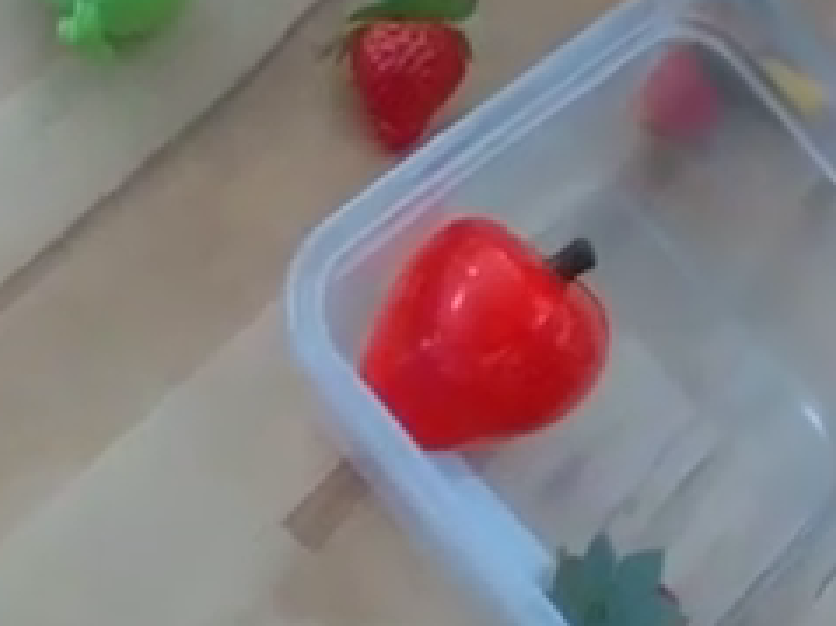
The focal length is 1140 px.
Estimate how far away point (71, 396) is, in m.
0.29
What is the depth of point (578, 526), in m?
0.32
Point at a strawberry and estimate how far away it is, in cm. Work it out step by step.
Position in the image: (407, 40)
Edges: (351, 22), (464, 79)
Size in the image = √((464 - 351)² + (79 - 22)²) = 127 px
Physical size ≈ 3.5 cm
Depth = focal length · physical size / size in the image = 1140 · 3.5 / 127 = 31.4 cm
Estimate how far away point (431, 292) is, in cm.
27.3
